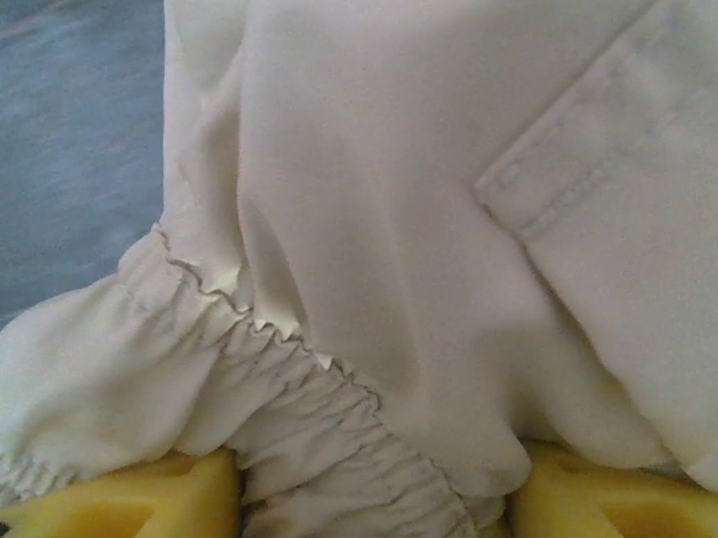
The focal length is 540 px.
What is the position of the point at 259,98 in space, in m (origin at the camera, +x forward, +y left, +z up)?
(0.061, 0.011, 0.019)

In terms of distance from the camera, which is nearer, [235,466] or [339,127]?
[339,127]

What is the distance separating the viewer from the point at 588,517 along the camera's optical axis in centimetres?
6.4

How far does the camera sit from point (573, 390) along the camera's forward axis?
0.066m

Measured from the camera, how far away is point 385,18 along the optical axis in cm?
5.6

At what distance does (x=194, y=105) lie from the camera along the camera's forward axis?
81 mm

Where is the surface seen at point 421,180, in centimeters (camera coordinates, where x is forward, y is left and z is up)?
(6.0, -0.7, 1.0)

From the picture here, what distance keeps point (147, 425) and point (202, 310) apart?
1.8 centimetres

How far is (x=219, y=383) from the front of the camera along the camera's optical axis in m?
0.072

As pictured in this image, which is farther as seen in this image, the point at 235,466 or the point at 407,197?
the point at 235,466

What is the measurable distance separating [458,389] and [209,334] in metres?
0.032

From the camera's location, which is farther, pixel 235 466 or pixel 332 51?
pixel 235 466

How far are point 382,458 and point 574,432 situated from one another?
2.5cm

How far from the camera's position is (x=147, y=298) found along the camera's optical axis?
0.225 feet

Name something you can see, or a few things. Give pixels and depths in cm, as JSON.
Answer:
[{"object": "beige shorts", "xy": [411, 143], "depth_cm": 5.9}]

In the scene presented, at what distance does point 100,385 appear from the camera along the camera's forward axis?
0.223 ft

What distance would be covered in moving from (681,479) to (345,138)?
65 mm

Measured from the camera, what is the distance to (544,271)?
6.0 centimetres
